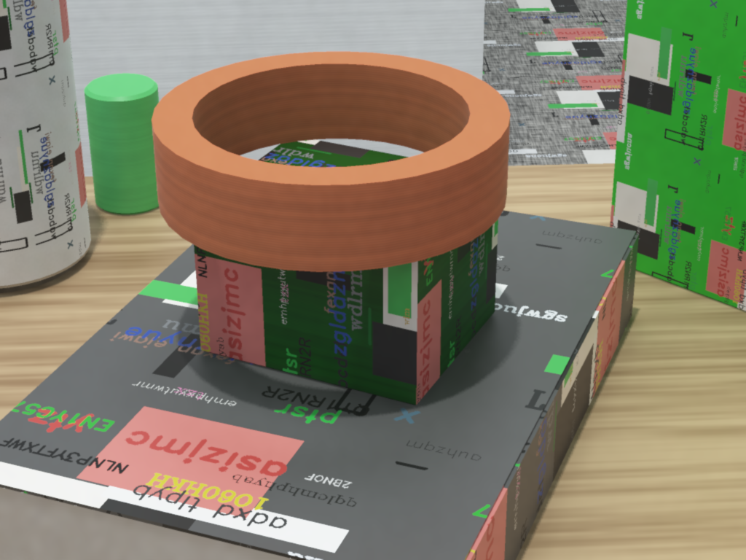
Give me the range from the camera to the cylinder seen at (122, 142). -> about 57.9 centimetres
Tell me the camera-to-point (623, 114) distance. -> about 53.0 centimetres
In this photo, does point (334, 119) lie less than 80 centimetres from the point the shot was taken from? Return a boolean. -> true
